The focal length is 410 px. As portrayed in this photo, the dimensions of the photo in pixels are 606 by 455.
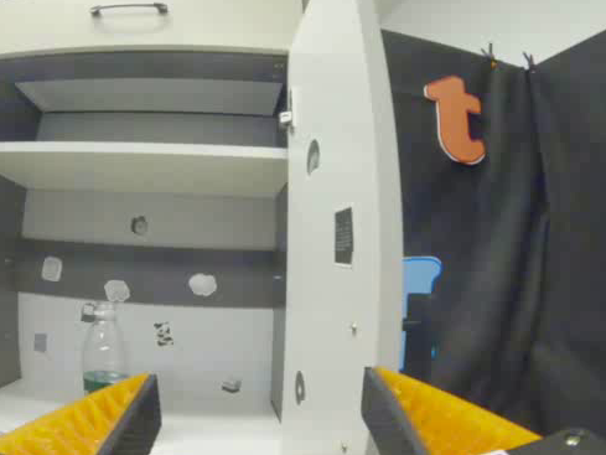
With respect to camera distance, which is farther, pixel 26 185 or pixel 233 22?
pixel 26 185

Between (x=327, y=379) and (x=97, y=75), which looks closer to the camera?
(x=327, y=379)

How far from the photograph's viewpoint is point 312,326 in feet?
1.173

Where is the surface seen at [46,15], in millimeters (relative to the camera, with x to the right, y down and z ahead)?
(-386, -373, 434)

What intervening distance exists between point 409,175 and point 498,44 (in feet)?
3.102

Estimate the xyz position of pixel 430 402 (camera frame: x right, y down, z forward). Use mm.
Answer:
(46, 68, 120)

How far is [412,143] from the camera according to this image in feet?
2.967

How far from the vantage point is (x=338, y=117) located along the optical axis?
305mm

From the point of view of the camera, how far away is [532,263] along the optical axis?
0.903m

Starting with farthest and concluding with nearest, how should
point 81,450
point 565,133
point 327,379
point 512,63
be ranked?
1. point 512,63
2. point 565,133
3. point 327,379
4. point 81,450

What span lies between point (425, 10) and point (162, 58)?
180.4 cm

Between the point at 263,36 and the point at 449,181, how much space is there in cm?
60.2

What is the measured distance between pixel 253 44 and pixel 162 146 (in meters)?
0.211

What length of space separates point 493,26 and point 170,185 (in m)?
1.485

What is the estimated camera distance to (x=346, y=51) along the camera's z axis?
0.286 metres

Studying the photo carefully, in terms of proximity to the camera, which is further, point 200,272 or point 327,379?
point 200,272

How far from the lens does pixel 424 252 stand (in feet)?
2.909

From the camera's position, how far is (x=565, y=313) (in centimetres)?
83.0

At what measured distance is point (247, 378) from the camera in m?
0.702

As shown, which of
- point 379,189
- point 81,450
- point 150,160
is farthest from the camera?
point 150,160

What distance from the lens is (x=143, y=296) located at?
0.679 m

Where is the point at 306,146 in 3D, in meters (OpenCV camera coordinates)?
(0.005, -0.096, 0.409)

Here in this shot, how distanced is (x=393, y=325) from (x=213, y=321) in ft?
1.770
